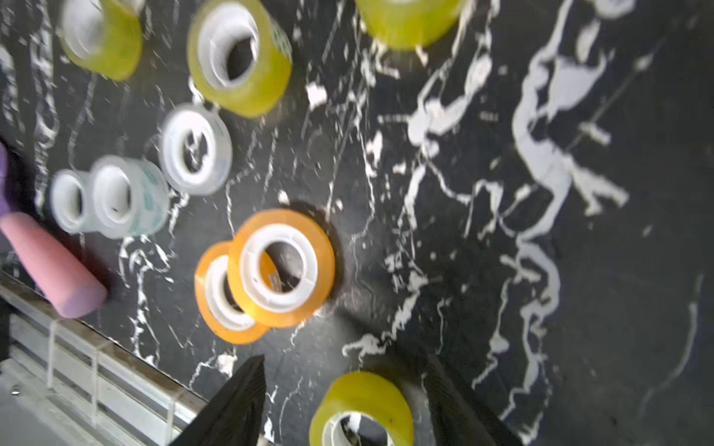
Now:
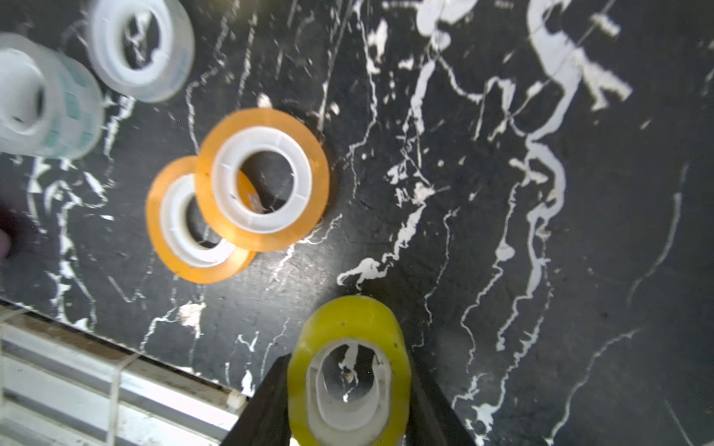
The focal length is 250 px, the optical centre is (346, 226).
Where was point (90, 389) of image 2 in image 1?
[154, 412]
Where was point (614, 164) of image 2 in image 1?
[614, 268]
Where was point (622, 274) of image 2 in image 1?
[630, 381]
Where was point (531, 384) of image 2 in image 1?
out of view
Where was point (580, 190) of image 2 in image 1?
[576, 291]
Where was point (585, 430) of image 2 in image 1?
out of view
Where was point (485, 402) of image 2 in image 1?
out of view
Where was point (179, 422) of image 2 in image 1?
out of view
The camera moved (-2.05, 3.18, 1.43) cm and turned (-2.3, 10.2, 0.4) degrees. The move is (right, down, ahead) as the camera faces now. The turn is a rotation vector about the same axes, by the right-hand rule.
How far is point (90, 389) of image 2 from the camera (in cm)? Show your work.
Match in image 1: (154, 412)
Lens distortion: small, but non-square pixels can throw off triangulation
Depth: about 14.2 cm
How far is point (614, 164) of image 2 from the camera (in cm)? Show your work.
Match in image 1: (614, 268)
Lens distortion: small
Without the rotation = (614, 268) rotated by (2.3, -10.2, -0.4) degrees = (532, 251)
Parallax in y = 251 - 164 = 87 px
Pixels from centre = 251 - 226 = 25 px
Depth = (focal length * move down - pixels from centre * move ahead) / parallax = (250 * 3.18 - 25 * 1.43) / 87 = (795 - 35.75) / 87 = 759.25 / 87 = 8.7 cm
